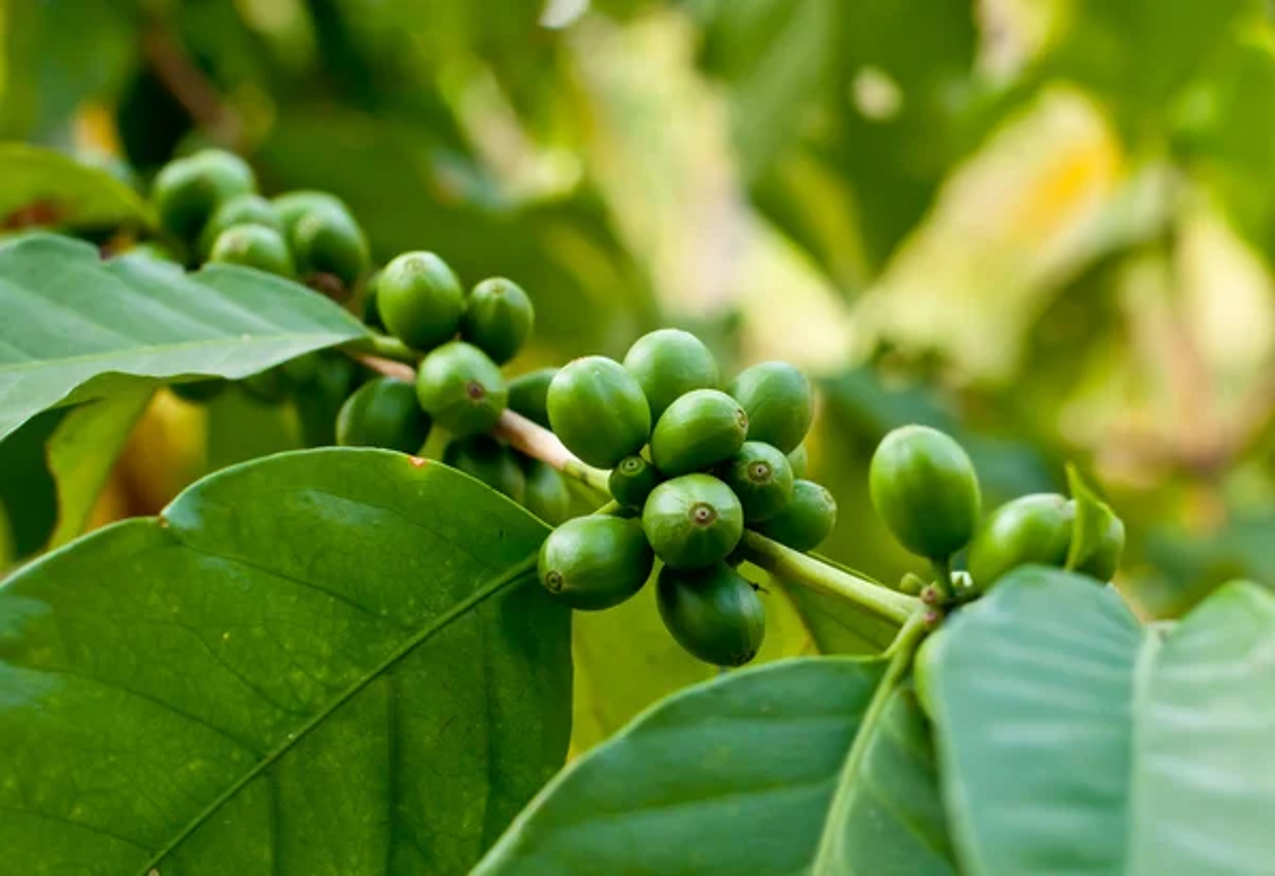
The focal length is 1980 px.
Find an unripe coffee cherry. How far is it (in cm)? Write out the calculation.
Pixel: (925, 492)
Edge pixels: (902, 428), (950, 556)
Size in pixels = sqrt((950 - 902)^2 + (556 - 428)^2) = 137 px
Actual size: about 1.5 cm
Distance = focal length * actual size / size in pixels = 1980 * 1.5 / 137 = 21.7 cm
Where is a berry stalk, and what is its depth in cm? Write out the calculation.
Pixel: (827, 579)
Edge pixels: (740, 543), (914, 613)
Size in pixels = sqrt((914 - 740)^2 + (613 - 543)^2) = 188 px
Actual size: about 2.1 cm
Distance = focal length * actual size / size in pixels = 1980 * 2.1 / 188 = 22.1 cm
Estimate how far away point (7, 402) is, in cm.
22.1
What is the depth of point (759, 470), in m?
0.22
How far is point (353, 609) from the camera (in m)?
0.22
